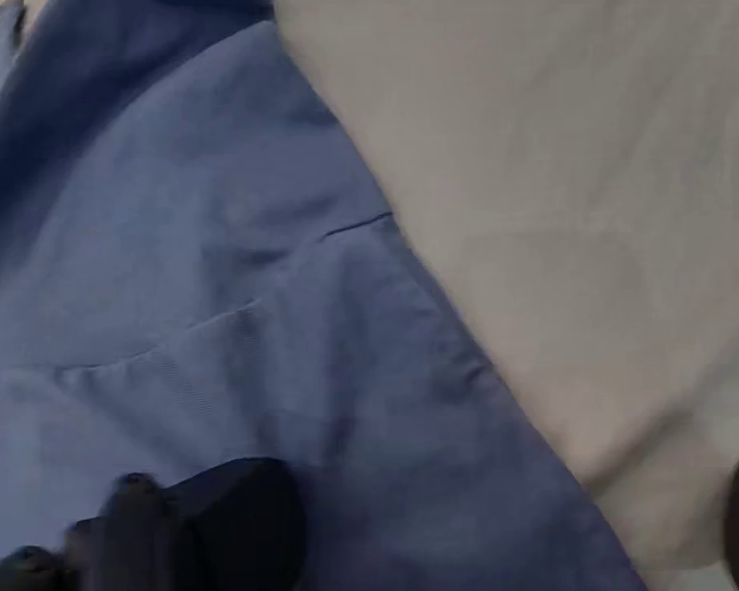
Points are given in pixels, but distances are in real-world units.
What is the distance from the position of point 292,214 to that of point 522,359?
0.218 feet

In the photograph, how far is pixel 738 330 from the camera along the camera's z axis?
0.088 m

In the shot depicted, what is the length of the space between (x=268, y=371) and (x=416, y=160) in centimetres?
6.4

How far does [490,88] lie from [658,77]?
0.059m

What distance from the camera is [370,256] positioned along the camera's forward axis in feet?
0.357

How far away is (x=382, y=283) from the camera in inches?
4.17

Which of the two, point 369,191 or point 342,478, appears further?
point 369,191

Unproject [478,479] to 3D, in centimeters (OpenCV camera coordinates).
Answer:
(2.0, 3.7, 8.5)

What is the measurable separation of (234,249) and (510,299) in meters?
0.070

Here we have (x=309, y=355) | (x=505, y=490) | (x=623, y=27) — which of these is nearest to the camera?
(x=505, y=490)

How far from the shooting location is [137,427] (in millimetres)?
106

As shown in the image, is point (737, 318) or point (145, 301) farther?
point (145, 301)

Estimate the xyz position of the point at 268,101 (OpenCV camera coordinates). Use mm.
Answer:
(-33, -56, 129)

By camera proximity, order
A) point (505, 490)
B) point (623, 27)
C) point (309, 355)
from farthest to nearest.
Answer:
point (623, 27) > point (309, 355) > point (505, 490)

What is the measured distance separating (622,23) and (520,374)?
0.131 m

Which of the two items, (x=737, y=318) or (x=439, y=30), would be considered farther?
(x=439, y=30)

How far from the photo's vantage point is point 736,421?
0.081m

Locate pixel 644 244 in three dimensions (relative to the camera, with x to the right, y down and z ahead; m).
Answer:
(0.068, -0.012, 0.100)

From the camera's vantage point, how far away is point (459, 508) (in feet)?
0.277

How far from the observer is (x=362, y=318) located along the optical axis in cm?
10.3

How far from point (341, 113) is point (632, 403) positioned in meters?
0.109

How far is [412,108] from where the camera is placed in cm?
12.3

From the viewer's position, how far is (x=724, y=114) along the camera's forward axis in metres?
0.108
